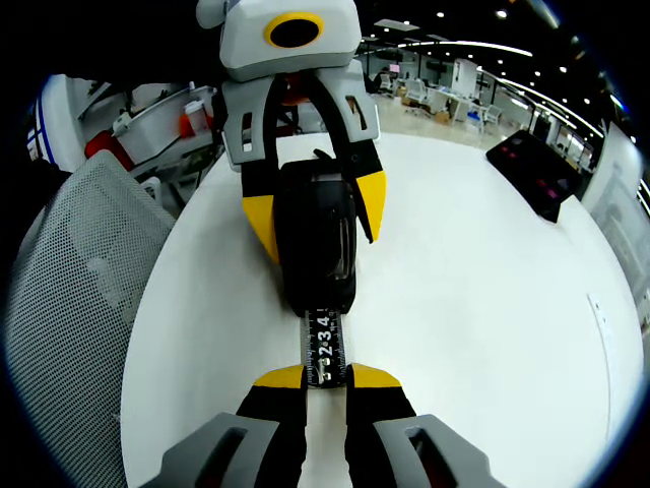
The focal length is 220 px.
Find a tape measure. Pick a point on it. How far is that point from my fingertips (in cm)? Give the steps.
Where the fingertips would meet: at (333, 356), depth: about 12.5 cm
Tape measure: at (321, 324), depth: about 13.6 cm
Ahead = object depth - fingertip depth = 13.6 - 12.5 = 1.1 cm
Right of the fingertips: about -0.7 cm
Down from the fingertips: about -1.8 cm
Total distance = sqrt(ahead^2 + right^2 + down^2) = sqrt(1.1^2 + (-0.7)^2 + (-1.8)^2) = 2.2 cm
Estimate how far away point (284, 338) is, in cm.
13.9
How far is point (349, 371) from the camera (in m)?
0.097
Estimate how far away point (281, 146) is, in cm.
39.4
